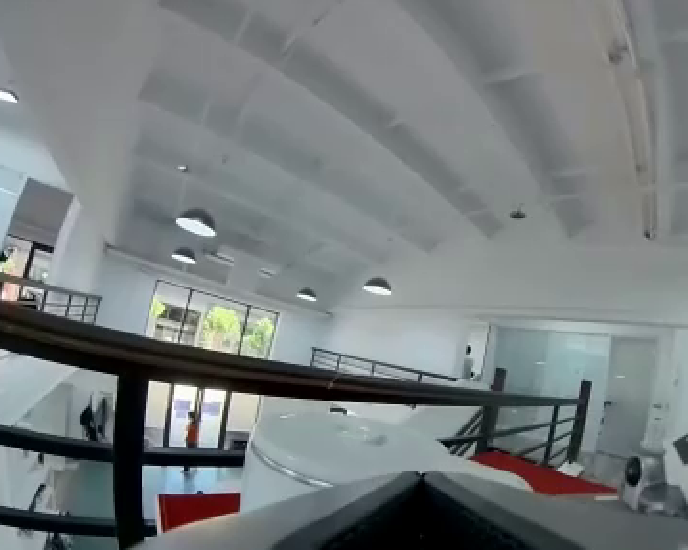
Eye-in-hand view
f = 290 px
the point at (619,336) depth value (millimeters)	3600
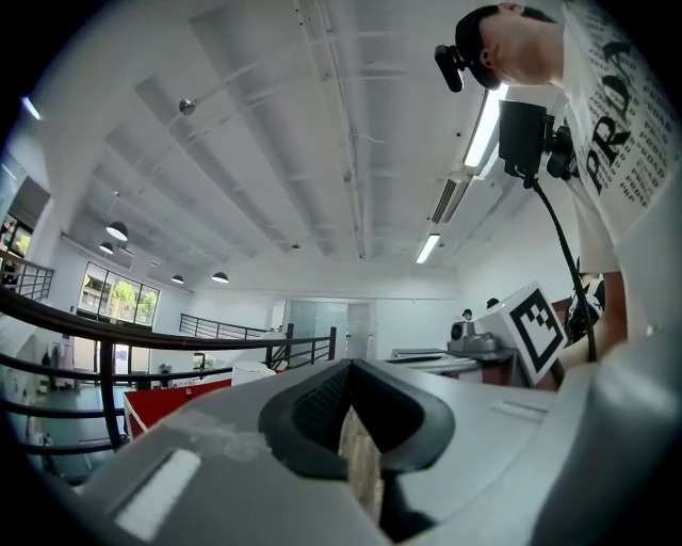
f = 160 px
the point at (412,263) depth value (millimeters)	4429
